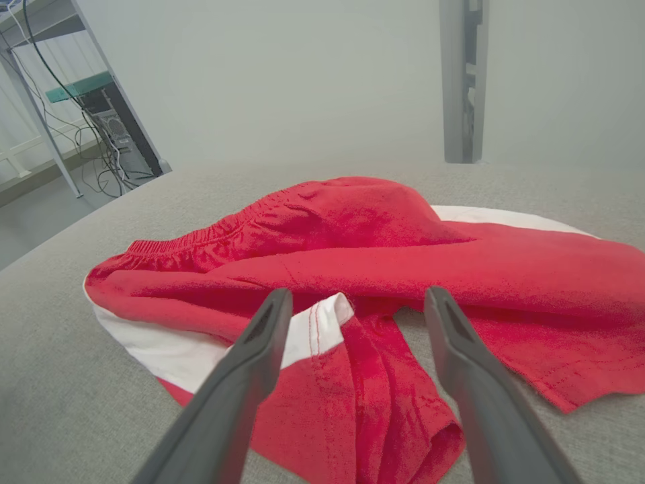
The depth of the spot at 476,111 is 21.8 inches.
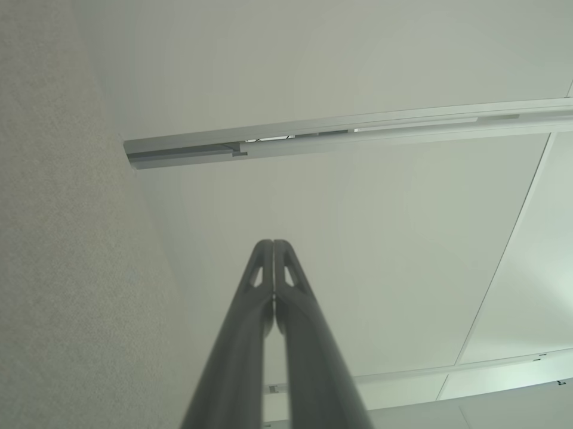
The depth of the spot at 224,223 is 27.3 inches.
